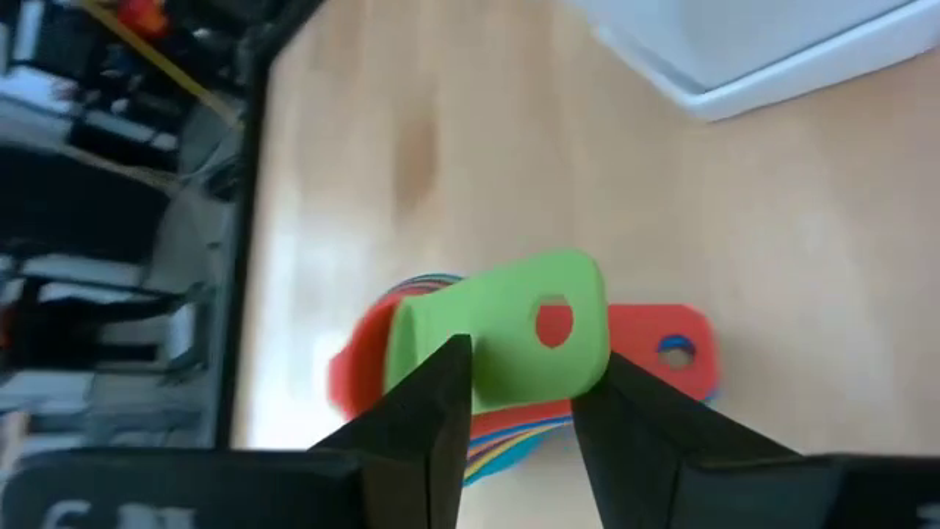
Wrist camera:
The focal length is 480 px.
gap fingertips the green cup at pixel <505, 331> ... 0.7 cm
